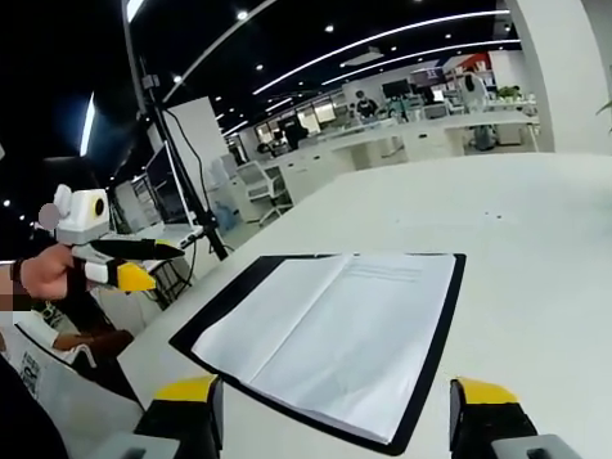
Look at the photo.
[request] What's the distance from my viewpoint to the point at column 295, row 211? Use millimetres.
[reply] 970 millimetres
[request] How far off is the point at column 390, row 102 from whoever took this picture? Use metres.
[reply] 5.034 metres
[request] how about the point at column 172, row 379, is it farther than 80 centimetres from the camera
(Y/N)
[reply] N
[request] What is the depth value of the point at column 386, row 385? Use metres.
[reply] 0.220 metres
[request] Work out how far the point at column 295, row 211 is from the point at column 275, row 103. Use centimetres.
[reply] 547.0 centimetres
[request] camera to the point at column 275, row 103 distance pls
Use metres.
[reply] 5.636 metres
